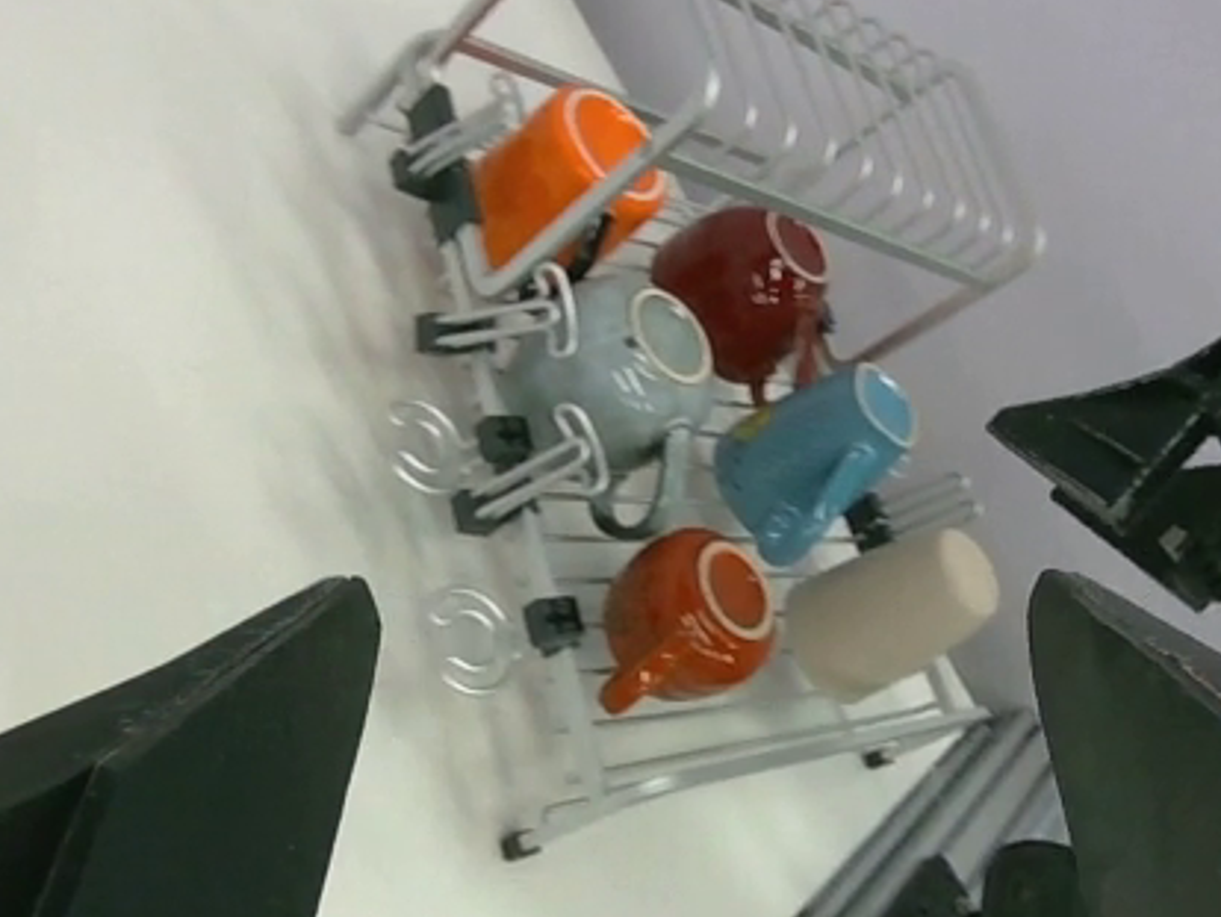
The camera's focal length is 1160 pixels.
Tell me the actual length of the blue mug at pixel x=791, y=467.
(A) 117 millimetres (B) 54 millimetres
(A) 117 millimetres
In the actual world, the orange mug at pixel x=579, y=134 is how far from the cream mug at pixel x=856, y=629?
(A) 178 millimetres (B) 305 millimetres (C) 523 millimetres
(B) 305 millimetres
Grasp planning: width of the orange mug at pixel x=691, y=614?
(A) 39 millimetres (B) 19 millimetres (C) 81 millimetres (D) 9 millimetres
(C) 81 millimetres
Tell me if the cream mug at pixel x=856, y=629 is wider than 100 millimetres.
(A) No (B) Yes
(A) No
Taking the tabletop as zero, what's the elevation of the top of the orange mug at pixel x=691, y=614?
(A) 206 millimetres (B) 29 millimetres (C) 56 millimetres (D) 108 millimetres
(D) 108 millimetres
